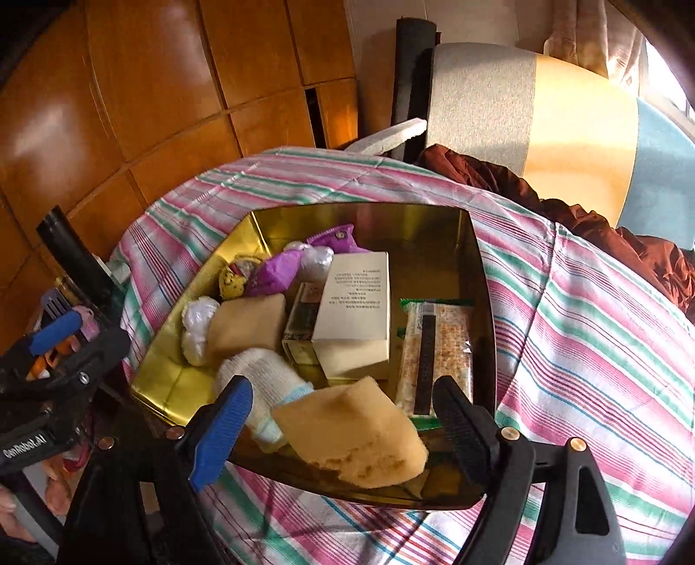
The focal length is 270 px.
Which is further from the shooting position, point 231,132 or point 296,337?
point 231,132

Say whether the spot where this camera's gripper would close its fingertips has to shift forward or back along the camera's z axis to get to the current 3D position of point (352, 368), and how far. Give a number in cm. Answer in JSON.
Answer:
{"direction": "forward", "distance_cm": 6.2}

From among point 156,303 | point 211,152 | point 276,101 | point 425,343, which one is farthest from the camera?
point 276,101

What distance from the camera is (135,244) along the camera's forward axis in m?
0.461

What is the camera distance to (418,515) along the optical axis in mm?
130

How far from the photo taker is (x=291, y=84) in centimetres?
78.9

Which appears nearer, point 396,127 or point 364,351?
point 364,351

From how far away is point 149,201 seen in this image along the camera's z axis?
618 mm

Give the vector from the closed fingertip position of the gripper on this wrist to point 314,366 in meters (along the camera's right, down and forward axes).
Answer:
(-0.023, 0.016, 0.086)

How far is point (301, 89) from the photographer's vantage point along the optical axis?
0.837 metres

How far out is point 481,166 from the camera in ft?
1.460

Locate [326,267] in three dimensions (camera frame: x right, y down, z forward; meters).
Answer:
(-0.014, -0.033, 0.246)

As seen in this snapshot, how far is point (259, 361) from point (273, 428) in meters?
0.048

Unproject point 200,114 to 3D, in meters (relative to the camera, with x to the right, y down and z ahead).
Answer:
(-0.455, -0.606, 0.608)

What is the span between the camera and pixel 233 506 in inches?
5.83

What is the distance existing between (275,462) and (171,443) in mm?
130

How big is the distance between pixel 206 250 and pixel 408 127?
0.739 metres

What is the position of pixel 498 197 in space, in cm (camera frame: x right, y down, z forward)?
(25.3, -17.0, 35.4)

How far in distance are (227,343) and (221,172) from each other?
0.635 meters

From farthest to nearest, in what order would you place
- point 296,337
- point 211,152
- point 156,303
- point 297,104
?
point 297,104 > point 211,152 > point 156,303 > point 296,337

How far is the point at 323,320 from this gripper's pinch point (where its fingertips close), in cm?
5.9

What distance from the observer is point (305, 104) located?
0.896 meters

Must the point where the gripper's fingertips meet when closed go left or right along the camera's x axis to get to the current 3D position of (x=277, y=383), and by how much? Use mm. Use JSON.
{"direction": "left", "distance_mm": 43}

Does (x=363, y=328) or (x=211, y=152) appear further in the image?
(x=211, y=152)

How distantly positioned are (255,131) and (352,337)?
0.969 metres

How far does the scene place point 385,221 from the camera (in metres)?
0.298

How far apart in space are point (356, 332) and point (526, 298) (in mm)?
189
